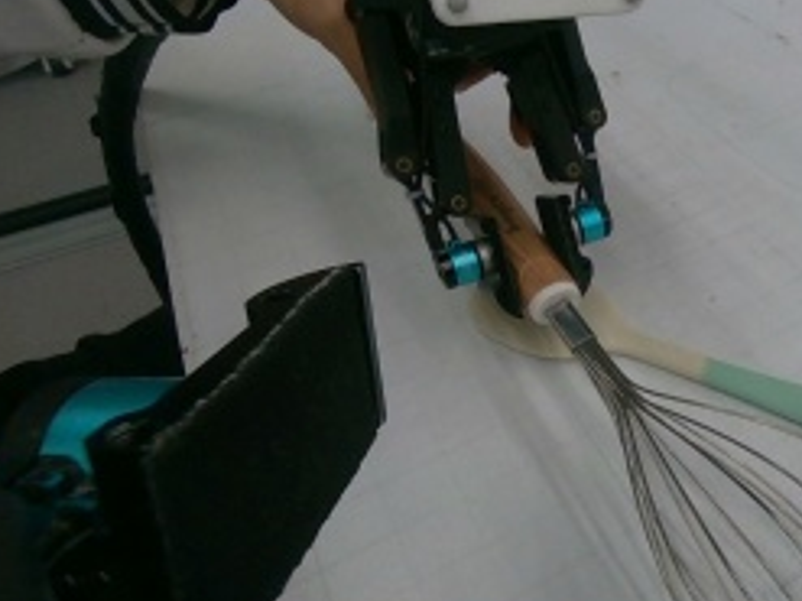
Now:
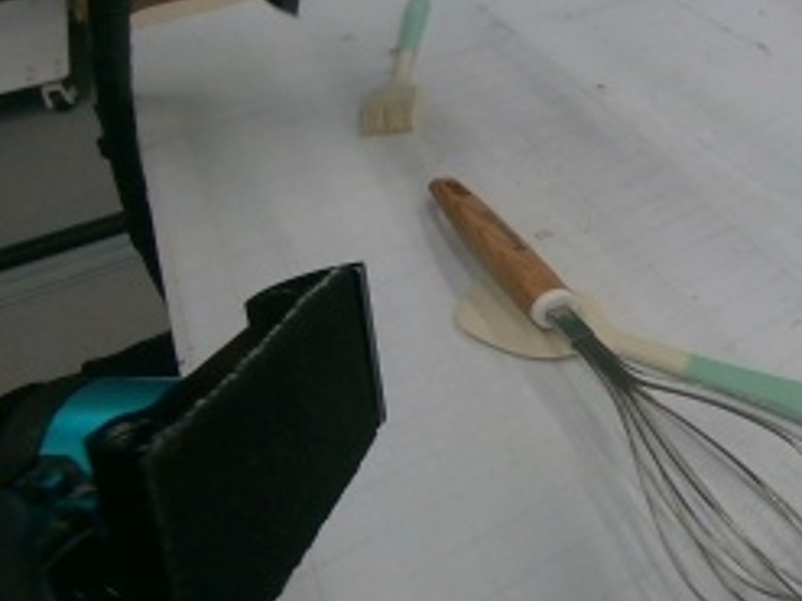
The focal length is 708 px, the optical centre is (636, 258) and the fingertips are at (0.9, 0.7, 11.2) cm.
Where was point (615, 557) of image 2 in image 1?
[631, 568]
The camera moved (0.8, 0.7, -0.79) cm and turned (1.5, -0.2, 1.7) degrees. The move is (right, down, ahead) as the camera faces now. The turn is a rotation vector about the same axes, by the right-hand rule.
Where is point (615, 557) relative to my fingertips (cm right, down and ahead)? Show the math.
In image 1: (631, 568)
Lens distortion: small
Without the rotation = (631, 568) rotated by (-1.5, 0.2, -1.7) degrees = (643, 590)
Shift in y = 590 - 557 = 33 px
Pixels from centre = 590 - 258 = 332 px
Depth = (focal length * move down - pixels from centre * move ahead) / shift = (708 * 0.7 - 332 * (-0.79)) / 33 = (495.6 - (-262.28)) / 33 = 757.88 / 33 = 23.0 cm
Right of the camera = (x - centre x) * depth / focal length = (615 - 636) * 23.0 / 708 = -0.7 cm
Down from the camera = (y - centre y) * depth / focal length = (557 - 258) * 23.0 / 708 = 9.7 cm
Offset = (right, down, depth) - fingertips = (-0.7, 9.7, 23.0) - (0.9, 0.7, 11.2) = (-1.6, 9.0, 11.8) cm
Between the fingers? no
